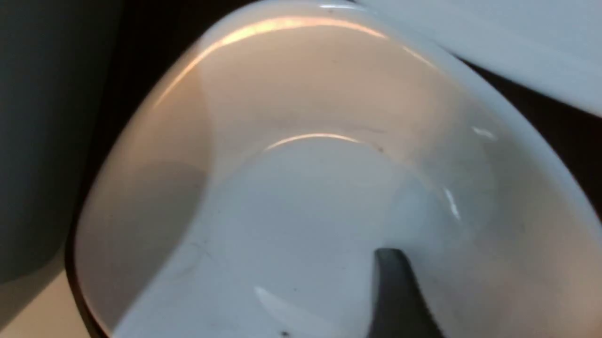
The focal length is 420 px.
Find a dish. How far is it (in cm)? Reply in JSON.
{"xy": [301, 187], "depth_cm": 13.6}
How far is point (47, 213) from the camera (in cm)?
12.7
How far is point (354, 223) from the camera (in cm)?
13.5
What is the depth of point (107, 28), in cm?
12.2
